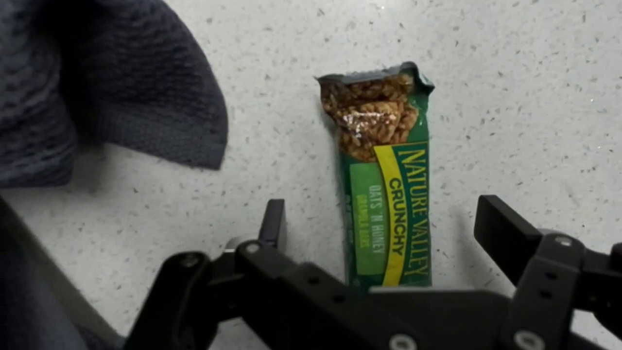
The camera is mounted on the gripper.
What's the depth of the spot at pixel (x=591, y=90) in this frame?
6.9 inches
What's the depth of the spot at pixel (x=40, y=229) in this frame?
7.2 inches
What's the depth of the spot at pixel (x=511, y=148) in this frame?
7.1 inches
What's the depth of the spot at pixel (x=507, y=26) in this frame?
6.6 inches
What's the depth of the spot at pixel (x=250, y=97) in this frame?
6.7 inches
